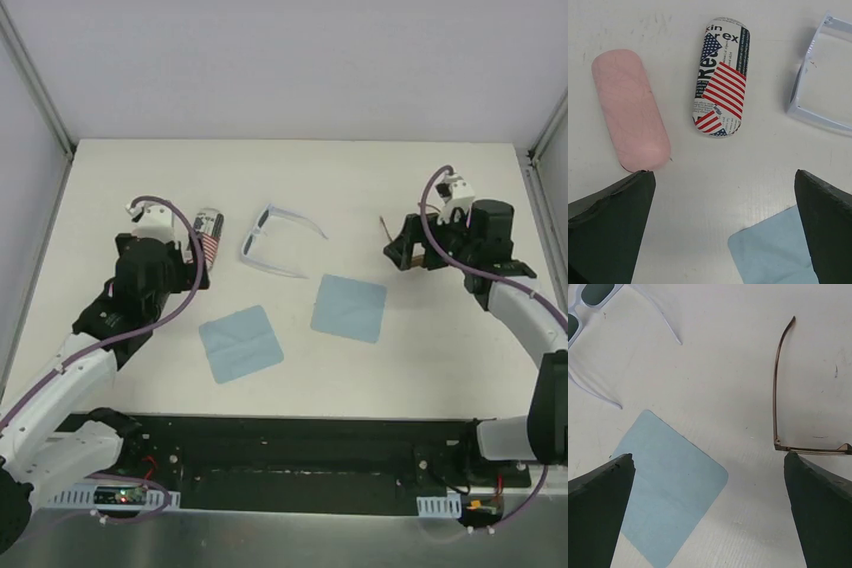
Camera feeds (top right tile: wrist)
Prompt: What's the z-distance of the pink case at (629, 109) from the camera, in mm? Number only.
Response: 306

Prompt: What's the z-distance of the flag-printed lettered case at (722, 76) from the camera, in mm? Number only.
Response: 315

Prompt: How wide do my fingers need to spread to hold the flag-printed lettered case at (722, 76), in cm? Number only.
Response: 6.1

